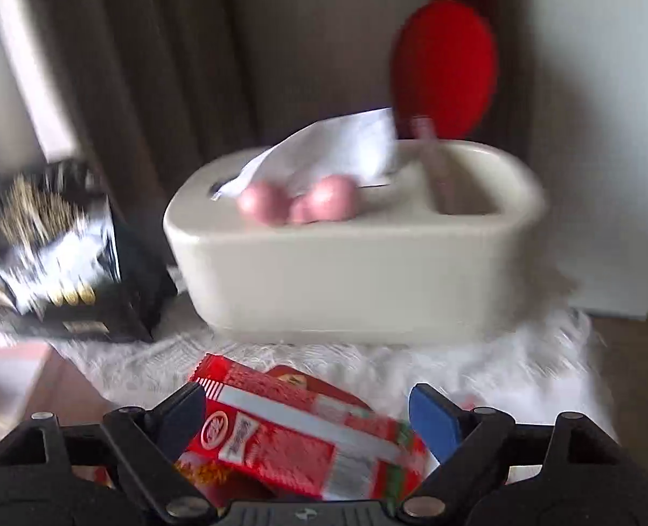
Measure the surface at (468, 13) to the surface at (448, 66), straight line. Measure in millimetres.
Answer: 74
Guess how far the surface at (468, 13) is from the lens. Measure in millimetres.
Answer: 379
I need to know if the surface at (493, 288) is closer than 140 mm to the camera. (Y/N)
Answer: N
